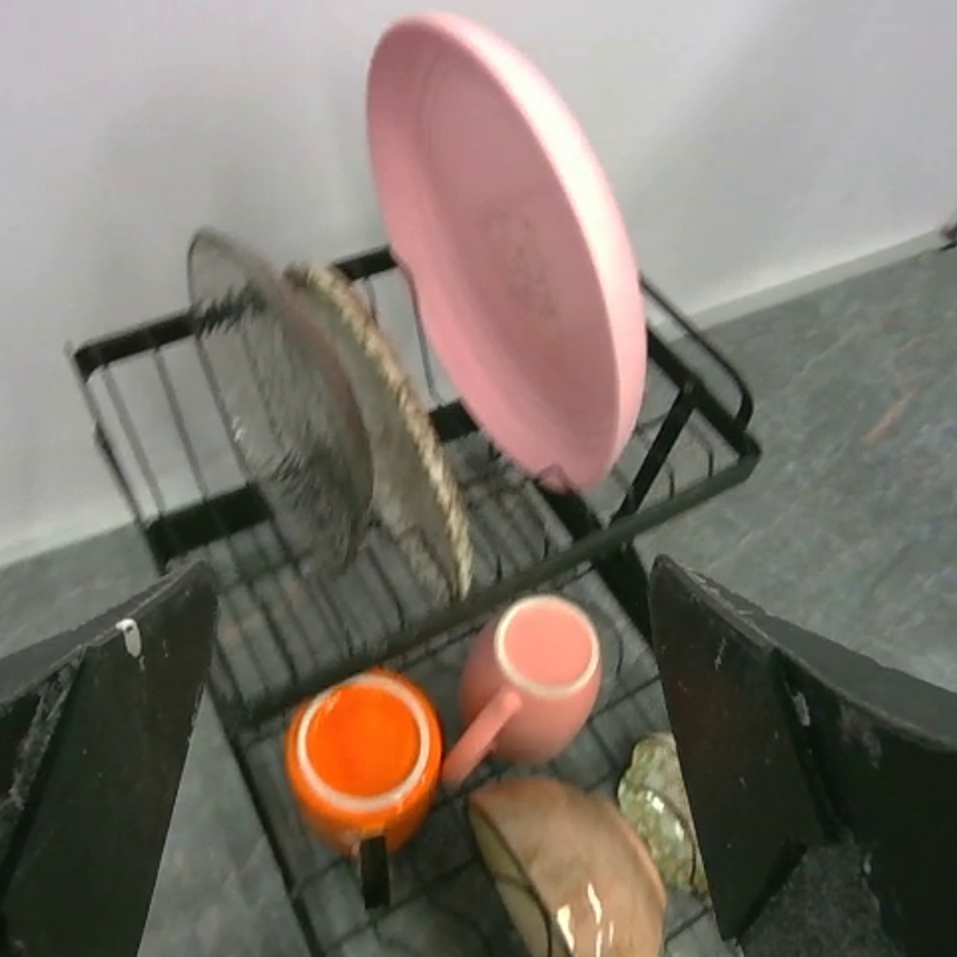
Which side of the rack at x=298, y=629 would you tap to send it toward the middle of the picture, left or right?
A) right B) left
B) left
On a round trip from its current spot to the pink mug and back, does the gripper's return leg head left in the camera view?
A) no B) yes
B) yes
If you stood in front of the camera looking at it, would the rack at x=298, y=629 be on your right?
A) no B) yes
B) yes
